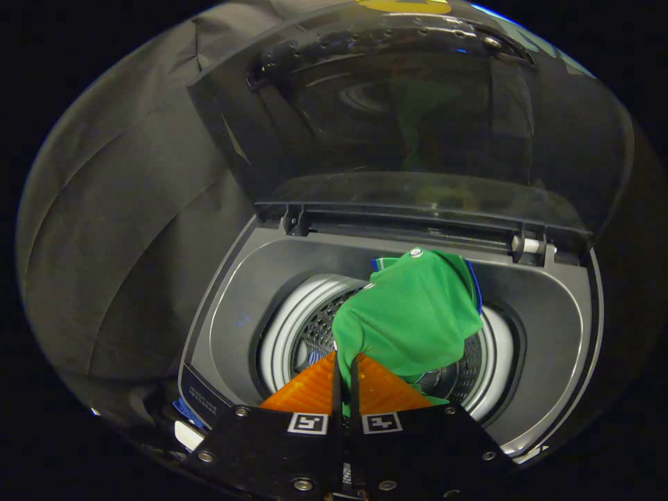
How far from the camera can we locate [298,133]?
6.87 inches

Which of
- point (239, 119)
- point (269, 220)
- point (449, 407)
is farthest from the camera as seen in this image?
point (269, 220)

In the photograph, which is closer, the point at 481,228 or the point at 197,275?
the point at 481,228

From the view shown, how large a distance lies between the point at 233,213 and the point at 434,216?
23.50 inches

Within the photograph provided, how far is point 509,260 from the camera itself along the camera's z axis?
6.00 inches

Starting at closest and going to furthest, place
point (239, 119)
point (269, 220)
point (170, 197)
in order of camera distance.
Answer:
point (239, 119), point (269, 220), point (170, 197)

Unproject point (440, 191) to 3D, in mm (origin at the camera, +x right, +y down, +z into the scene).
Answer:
(93, -61, 179)

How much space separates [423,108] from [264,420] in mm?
214

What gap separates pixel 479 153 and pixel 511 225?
0.07 meters

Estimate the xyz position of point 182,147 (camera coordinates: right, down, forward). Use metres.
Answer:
(-0.406, -0.316, 0.444)

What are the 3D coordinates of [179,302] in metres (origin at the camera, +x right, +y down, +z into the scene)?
(-0.475, 0.172, 0.561)

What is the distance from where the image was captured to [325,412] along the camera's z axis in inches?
2.84

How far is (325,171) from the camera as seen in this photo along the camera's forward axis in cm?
21.0

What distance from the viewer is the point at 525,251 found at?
14.0 cm

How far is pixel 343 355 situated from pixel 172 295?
64.3 centimetres

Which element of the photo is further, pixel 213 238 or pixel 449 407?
pixel 213 238

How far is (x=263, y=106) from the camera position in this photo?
15.3 cm

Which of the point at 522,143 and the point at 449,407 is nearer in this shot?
the point at 449,407

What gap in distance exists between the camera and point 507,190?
0.460ft

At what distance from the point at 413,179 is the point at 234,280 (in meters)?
0.24

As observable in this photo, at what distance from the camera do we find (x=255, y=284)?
0.903 feet

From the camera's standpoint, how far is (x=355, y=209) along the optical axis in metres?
0.24

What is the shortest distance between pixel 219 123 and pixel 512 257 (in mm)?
318
